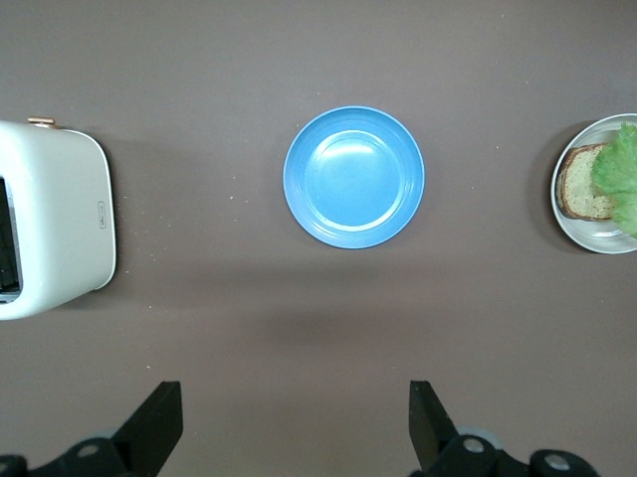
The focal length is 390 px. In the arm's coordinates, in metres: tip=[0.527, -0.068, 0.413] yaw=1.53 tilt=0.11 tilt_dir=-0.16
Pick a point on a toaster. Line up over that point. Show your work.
Toaster: pixel (55, 229)
Where the gripper would land: (318, 231)
Offset right in the image ≈ -0.299 m
Offset up in the image ≈ 0.029 m
Image right, in the arm's axes = (cos(yaw), sin(yaw)) = (cos(1.53), sin(1.53)) = (0.041, 0.999)
Image up, in the arm's axes = (-sin(yaw), cos(yaw)) = (-0.999, 0.041)
Move = offset right × image right + offset up × image up = -0.299 × (0.041, 0.999) + 0.029 × (-0.999, 0.041) = (-0.041, -0.298) m
Target = tip + move = (0.527, -0.068) + (-0.041, -0.298) = (0.486, -0.366) m
Distance to move = √((-0.041)² + (-0.298)²) = 0.301 m
Lined up already (within 0.02 m)? 0.301 ≥ 0.02, so no
